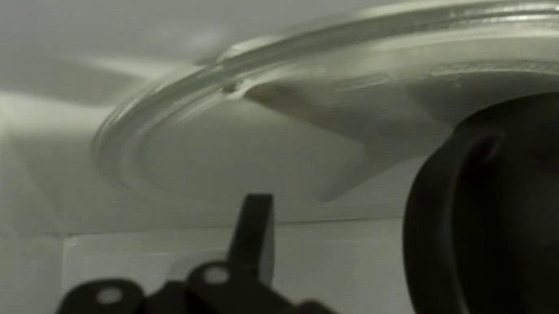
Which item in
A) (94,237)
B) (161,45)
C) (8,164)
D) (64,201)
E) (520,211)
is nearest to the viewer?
(161,45)

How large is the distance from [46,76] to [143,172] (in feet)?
0.315

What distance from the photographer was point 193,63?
175mm

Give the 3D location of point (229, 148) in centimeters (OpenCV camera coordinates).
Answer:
(-2.1, -0.4, 25.3)

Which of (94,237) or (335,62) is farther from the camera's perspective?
(94,237)

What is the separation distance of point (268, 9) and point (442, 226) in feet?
0.271

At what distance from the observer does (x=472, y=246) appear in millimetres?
193

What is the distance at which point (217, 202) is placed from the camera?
351mm

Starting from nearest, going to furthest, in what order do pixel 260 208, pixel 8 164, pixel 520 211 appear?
1. pixel 260 208
2. pixel 520 211
3. pixel 8 164

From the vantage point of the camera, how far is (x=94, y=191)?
0.310 m

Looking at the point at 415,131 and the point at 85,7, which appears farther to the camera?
the point at 415,131

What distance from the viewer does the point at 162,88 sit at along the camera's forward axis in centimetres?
18.5

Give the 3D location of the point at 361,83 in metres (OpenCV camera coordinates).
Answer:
(0.027, -0.025, 0.197)

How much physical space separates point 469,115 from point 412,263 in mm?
76

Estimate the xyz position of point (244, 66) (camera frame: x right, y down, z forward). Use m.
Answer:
(-0.010, -0.026, 0.173)

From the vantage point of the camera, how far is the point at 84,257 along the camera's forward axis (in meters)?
0.408

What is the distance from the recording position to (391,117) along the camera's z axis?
9.09 inches

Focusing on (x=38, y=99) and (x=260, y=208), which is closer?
(x=260, y=208)

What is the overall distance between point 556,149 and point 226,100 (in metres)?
0.112

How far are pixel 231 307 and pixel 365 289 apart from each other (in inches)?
13.72

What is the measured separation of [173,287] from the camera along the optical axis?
0.396 feet

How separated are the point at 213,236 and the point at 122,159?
186 mm

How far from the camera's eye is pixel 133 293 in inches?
4.33
